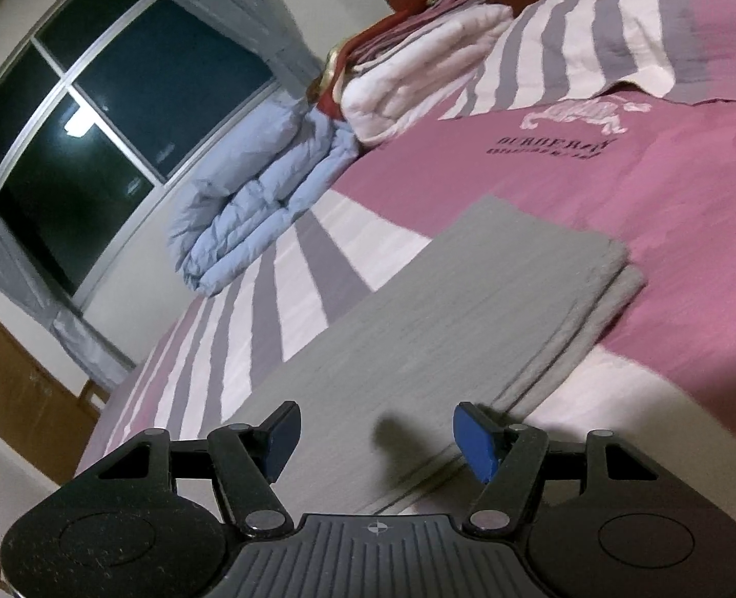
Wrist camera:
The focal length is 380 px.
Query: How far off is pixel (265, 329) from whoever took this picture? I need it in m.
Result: The camera is 0.451 meters from pixel (265, 329).
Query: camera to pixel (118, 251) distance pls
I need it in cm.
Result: Around 165.5 centimeters.
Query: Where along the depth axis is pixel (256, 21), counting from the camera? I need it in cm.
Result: Around 138.4 centimeters.
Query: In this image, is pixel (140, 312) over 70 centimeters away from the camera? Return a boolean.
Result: true
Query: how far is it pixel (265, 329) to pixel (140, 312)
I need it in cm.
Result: Estimated: 166.0 centimeters.
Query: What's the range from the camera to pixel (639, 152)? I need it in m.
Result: 0.214 meters.
